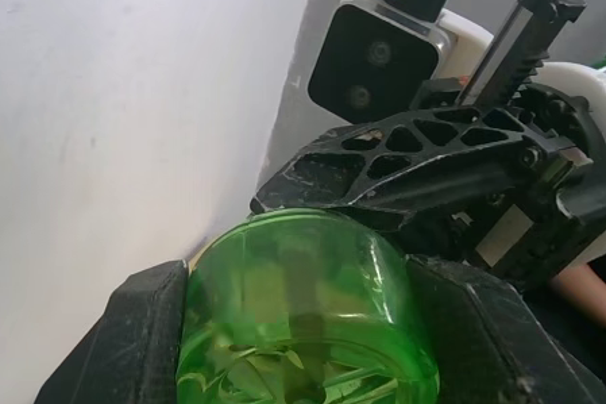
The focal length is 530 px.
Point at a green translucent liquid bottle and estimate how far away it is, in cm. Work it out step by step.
Position in the image: (307, 370)
Opposite edges: (184, 338), (425, 338)
Size in pixels = 425 − 184 = 241 px
True size ≈ 3.7 cm
Distance from the camera = focal length × true size ÷ size in pixels = 530 × 3.7 ÷ 241 = 8.1 cm
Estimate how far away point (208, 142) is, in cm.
52.3
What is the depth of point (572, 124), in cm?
13.8
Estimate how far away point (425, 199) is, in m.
0.11
